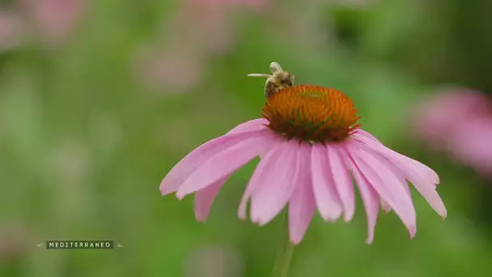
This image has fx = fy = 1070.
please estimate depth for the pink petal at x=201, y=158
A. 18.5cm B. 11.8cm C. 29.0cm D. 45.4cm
C. 29.0cm
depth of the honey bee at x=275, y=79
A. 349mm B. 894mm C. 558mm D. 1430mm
A. 349mm
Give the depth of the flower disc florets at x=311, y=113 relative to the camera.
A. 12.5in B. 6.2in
A. 12.5in
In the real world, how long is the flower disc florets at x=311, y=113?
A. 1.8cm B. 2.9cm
B. 2.9cm
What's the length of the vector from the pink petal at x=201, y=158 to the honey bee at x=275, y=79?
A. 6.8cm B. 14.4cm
A. 6.8cm
